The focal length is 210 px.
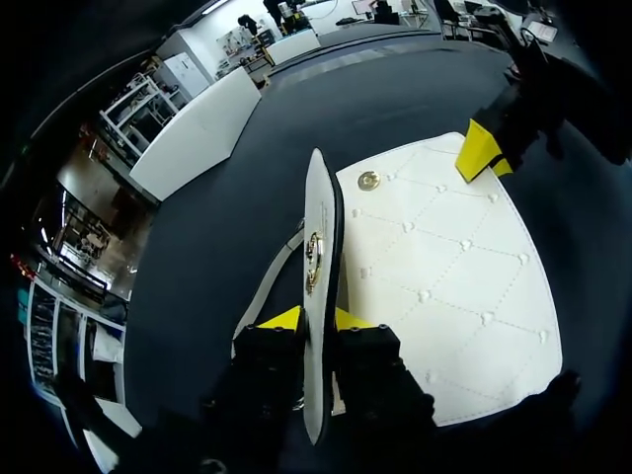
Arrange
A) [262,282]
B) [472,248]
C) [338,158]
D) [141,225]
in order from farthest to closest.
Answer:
[141,225]
[338,158]
[262,282]
[472,248]

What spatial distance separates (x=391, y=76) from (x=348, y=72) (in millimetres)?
153

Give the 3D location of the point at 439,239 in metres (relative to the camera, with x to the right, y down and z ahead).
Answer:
(0.074, 0.003, 0.108)

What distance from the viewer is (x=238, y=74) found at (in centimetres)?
48.2

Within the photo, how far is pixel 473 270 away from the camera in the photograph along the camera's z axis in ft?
0.30

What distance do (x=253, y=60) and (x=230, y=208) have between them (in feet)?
17.67

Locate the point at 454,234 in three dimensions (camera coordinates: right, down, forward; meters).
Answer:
(0.083, 0.000, 0.105)

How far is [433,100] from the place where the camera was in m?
0.25

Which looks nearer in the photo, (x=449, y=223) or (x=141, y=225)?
(x=449, y=223)

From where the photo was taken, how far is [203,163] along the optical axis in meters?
0.41

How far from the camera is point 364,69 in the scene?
0.42m

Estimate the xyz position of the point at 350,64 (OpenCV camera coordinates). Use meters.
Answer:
(0.107, -0.532, 0.485)

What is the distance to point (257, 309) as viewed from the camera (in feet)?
0.64

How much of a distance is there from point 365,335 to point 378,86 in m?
0.45

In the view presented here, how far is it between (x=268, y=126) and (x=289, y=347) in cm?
45.2

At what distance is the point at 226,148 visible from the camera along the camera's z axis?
398mm

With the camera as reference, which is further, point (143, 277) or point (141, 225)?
point (141, 225)

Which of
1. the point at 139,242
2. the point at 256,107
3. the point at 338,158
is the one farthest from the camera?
the point at 139,242

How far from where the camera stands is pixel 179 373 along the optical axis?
0.19 meters

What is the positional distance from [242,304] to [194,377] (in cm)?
12.6

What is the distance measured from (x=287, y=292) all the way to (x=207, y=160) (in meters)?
0.38

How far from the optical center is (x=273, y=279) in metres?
0.21

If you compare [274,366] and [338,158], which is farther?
[338,158]
